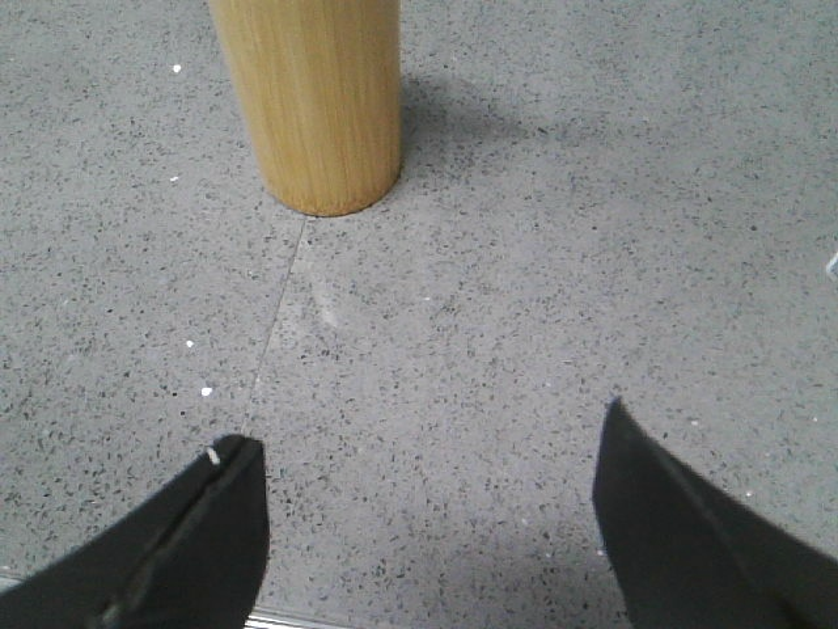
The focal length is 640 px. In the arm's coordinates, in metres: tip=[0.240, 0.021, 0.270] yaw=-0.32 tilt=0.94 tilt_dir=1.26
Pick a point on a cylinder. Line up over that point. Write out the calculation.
Cylinder: pixel (312, 64)
Where the gripper would land: (441, 608)
Gap right in the picture: about -0.046 m
Gap up in the picture: about 0.188 m
Picture right, in the arm's axes = (cos(yaw), sin(yaw)) = (cos(-0.32), sin(-0.32)) = (0.949, -0.315)
Picture up, in the arm's axes = (-sin(yaw), cos(yaw)) = (0.315, 0.949)
Move = gap right * picture right + gap up * picture up = -0.046 * (0.949, -0.315) + 0.188 * (0.315, 0.949) = (0.016, 0.193) m
Goal = tip + move = (0.240, 0.021) + (0.016, 0.193) = (0.256, 0.214) m
Distance to move = sqrt(0.016^2 + 0.193^2) = 0.194 m
Lined up before moving (within 0.02 m)? 0.194 >= 0.02, so no
